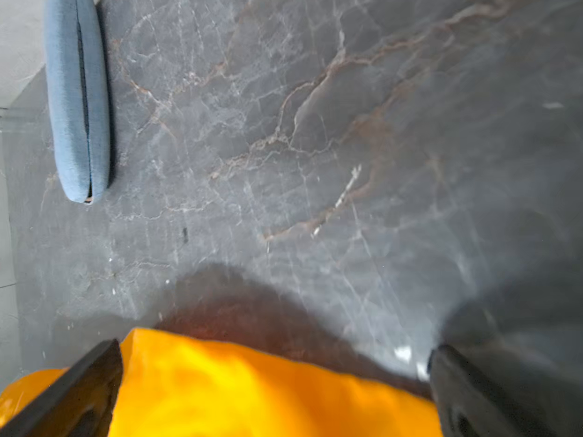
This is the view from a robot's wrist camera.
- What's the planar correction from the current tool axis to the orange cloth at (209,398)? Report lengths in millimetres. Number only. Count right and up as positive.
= -30, -68
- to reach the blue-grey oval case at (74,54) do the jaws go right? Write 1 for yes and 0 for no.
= 0
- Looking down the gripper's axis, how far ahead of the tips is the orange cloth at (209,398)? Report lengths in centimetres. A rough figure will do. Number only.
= 3
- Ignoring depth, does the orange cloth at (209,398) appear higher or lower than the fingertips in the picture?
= lower
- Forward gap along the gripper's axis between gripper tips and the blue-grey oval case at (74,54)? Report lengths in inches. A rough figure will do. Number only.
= 7
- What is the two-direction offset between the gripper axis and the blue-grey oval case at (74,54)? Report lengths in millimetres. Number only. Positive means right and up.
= -138, 61
